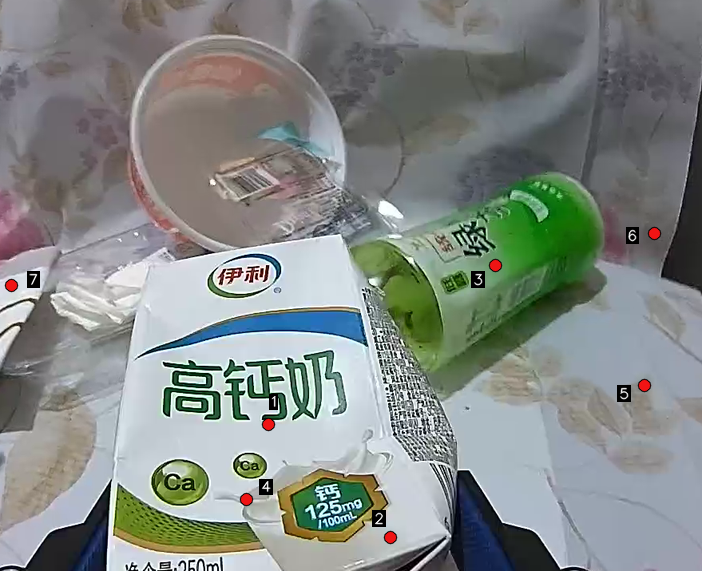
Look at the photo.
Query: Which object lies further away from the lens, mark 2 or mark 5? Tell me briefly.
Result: Mark 5 sits farther back.
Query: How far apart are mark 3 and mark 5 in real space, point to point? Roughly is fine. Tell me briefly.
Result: Approximately 100 mm.
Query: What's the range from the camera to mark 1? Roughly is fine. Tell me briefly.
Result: Estimated at 103 mm.
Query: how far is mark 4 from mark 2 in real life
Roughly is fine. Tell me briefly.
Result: About 29 mm.
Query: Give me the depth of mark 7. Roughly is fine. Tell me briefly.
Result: It's about 246 mm away.
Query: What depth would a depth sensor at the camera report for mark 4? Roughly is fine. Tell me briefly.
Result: Roughly 88 mm from the viewpoint.
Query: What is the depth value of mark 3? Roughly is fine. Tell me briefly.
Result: Depth: 220 mm.
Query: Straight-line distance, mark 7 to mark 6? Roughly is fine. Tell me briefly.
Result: It's about 454 mm.
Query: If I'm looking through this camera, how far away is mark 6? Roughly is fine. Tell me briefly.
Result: I'd estimate 336 mm.
